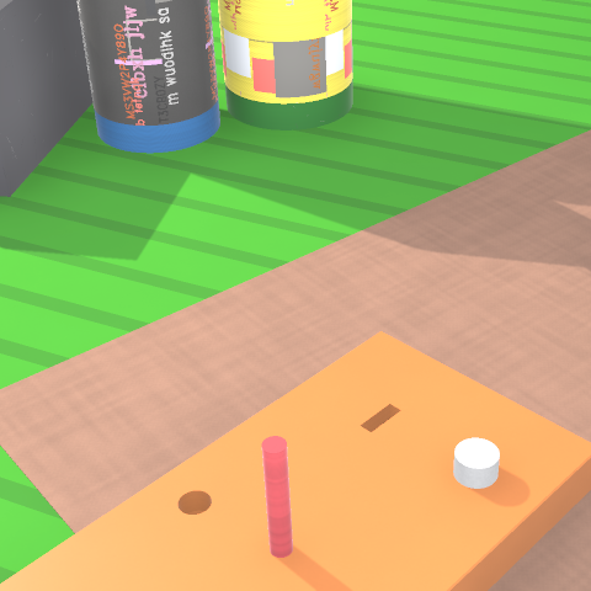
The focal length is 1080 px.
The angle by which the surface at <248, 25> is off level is 90°.
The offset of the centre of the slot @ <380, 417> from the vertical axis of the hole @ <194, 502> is 6.7 centimeters.
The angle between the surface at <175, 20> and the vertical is 0°.
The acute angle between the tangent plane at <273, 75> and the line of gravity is 0°.
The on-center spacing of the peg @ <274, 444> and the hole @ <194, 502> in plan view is 3.2 centimeters.
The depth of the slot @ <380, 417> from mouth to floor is 0.6 centimeters.
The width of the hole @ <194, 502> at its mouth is 1.0 centimeters.
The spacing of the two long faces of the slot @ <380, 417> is 0.5 centimeters.
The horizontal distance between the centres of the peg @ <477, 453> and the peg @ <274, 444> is 6.5 centimeters.
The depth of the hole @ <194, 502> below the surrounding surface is 0.8 centimeters.
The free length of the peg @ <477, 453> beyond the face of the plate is 0.8 centimeters.
